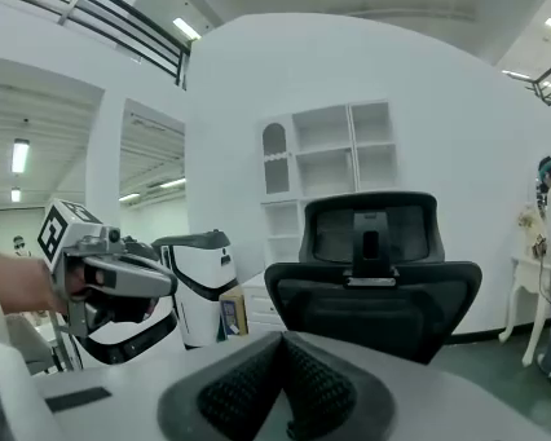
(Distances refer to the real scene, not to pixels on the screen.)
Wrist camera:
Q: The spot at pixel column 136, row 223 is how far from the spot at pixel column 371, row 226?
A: Approximately 7.66 m.
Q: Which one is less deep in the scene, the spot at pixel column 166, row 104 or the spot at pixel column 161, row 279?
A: The spot at pixel column 161, row 279.
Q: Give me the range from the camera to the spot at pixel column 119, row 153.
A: Approximately 1.40 m.
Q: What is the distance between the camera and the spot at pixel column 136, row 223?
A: Approximately 6.10 m.
